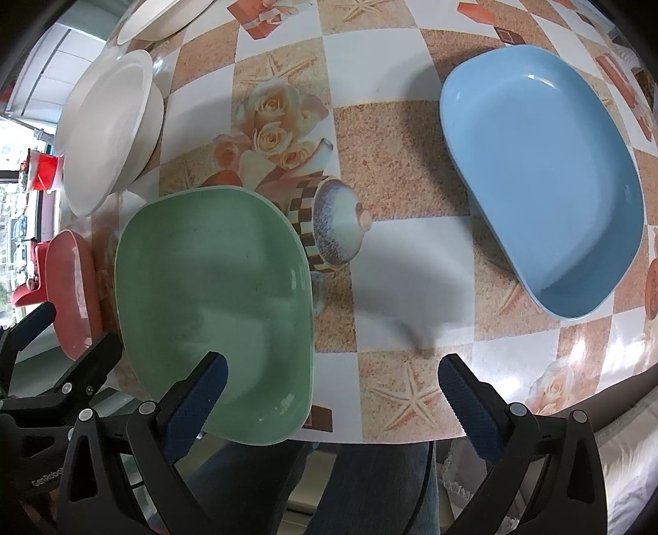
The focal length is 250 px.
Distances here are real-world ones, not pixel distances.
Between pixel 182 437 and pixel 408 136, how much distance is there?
160mm

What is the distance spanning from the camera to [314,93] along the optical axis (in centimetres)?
11.8

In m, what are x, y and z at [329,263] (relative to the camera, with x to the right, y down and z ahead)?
(0.000, -0.008, 0.126)

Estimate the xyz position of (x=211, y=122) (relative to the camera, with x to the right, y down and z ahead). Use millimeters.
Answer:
(-79, -104, 132)

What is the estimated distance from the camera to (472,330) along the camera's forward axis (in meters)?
0.116

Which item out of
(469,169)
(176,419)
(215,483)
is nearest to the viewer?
(176,419)

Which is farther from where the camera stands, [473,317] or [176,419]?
[473,317]

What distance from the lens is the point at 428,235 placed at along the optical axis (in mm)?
114

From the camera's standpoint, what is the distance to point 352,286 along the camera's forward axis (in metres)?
0.124

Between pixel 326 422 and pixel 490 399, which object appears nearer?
pixel 490 399

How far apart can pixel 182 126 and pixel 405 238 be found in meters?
0.170

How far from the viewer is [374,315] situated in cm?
12.4

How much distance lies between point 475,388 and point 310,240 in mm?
100

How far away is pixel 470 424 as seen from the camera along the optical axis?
0.069 metres

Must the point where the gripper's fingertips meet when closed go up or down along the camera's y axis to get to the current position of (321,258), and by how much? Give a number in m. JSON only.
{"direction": "up", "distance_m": 0.047}

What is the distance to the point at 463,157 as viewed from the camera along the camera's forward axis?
0.325 ft

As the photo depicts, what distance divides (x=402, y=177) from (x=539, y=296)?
0.092m

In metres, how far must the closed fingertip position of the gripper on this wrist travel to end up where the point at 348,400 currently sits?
0.033

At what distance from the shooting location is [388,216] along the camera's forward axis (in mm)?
118

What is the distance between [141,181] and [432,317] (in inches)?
8.80

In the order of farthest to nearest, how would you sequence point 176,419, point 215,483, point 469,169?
point 215,483 → point 469,169 → point 176,419

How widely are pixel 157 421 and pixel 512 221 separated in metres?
0.168

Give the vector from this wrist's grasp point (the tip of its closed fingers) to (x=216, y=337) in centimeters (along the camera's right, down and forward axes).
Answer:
(-7.5, 0.1, 2.1)

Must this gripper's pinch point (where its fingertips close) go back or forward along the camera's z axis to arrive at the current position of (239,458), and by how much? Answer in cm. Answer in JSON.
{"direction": "forward", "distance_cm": 15.3}

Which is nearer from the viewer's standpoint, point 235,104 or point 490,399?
point 490,399

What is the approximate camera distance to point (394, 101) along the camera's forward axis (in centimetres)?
10.8

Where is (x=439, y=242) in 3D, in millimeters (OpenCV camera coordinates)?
(52, -18, 113)
